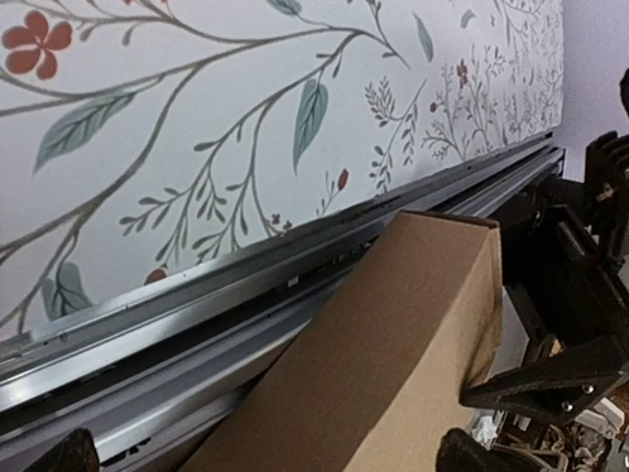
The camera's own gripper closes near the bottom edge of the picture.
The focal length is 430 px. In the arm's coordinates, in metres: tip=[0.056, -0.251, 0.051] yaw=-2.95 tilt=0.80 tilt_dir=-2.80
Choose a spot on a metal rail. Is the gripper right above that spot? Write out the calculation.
Metal rail: pixel (119, 369)
Going straight down, the gripper lands at: (134, 355)
Gap right in the picture: about -0.006 m
Gap up in the picture: about -0.005 m
Picture right, in the arm's axes = (cos(yaw), sin(yaw)) = (cos(-2.95), sin(-2.95)) = (-0.982, -0.190)
Picture up, in the arm's axes = (-sin(yaw), cos(yaw)) = (0.190, -0.982)
Move = gap right * picture right + gap up * picture up = -0.006 * (-0.982, -0.190) + (-0.005) * (0.190, -0.982) = (0.005, 0.006) m
Goal = tip + move = (0.056, -0.251) + (0.005, 0.006) = (0.061, -0.245) m
Distance to move = sqrt(0.005^2 + 0.006^2) = 0.008 m
Lined up (within 0.02 m)? 0.008 < 0.02, so yes
